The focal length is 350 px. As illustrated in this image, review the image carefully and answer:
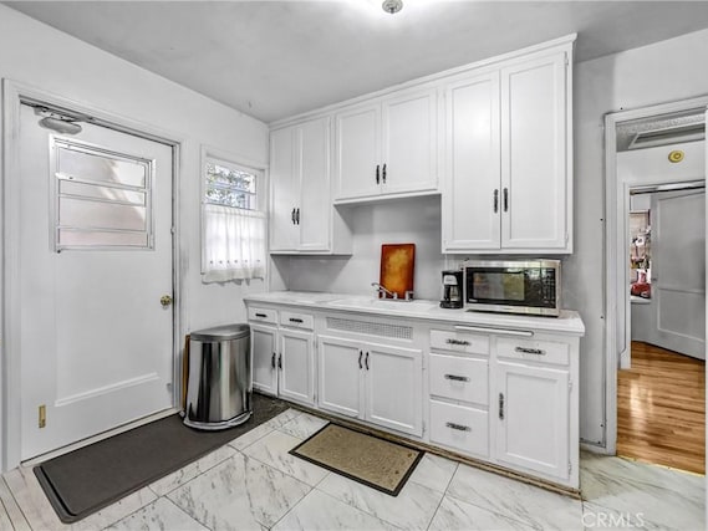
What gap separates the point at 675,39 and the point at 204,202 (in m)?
3.48

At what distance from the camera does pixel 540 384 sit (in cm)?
190

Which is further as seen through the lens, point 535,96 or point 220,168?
point 220,168

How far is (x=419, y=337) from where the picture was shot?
2.31 m

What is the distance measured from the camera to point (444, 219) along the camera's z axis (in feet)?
8.23

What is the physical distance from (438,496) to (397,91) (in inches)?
107

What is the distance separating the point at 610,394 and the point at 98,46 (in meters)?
4.06

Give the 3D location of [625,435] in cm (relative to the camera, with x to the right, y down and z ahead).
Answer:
(194, 122, 243)

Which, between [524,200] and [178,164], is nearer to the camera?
[524,200]

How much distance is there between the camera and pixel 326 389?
8.98 feet

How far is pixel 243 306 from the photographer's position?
11.0 ft

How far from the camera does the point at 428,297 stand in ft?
9.61

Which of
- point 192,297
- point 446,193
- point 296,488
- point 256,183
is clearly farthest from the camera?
point 256,183

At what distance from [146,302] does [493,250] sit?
2.57 metres

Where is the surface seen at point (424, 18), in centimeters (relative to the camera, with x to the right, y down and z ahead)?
(40, -139, 197)

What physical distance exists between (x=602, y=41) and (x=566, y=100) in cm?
47

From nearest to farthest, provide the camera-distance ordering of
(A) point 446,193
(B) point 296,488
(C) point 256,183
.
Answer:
(B) point 296,488, (A) point 446,193, (C) point 256,183

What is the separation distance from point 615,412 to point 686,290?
11.2 feet

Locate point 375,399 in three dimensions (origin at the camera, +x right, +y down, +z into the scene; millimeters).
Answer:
(156, 956, 2501)

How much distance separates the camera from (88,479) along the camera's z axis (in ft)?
6.60

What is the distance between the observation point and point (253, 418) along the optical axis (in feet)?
9.03

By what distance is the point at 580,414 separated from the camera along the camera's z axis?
233 cm

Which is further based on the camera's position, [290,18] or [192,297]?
[192,297]
